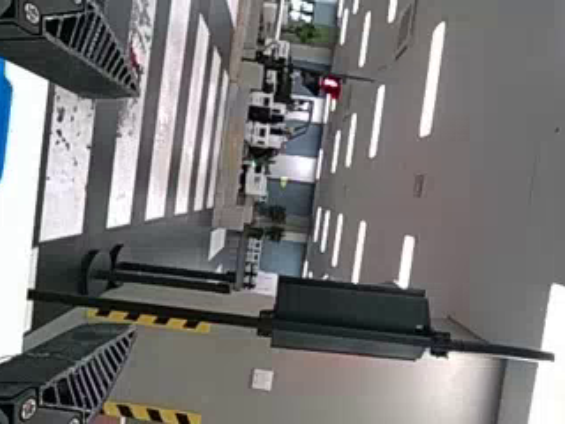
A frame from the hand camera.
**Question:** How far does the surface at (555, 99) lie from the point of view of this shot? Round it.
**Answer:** 221 cm, roughly.

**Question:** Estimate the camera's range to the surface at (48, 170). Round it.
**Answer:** It's 172 cm away.

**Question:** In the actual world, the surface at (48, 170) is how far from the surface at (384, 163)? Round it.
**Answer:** Estimated: 469 cm.

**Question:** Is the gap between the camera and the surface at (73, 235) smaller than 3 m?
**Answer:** yep

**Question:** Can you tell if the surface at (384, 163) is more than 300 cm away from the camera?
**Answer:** yep

